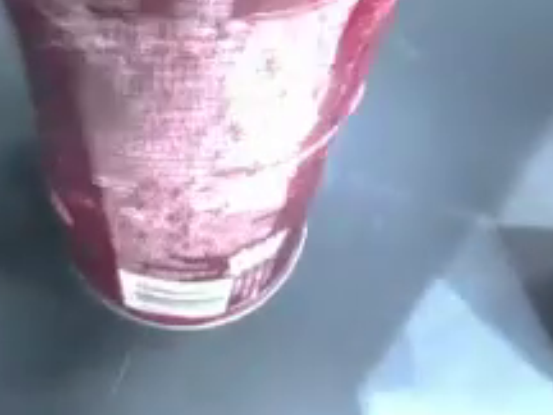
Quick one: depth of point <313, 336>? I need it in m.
about 0.213 metres
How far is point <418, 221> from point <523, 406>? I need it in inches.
about 2.1 inches
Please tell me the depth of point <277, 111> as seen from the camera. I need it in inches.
about 4.0 inches
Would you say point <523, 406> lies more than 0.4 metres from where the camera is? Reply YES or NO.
NO
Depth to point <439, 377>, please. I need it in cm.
about 21.4 centimetres
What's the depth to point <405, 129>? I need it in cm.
about 23.9 centimetres
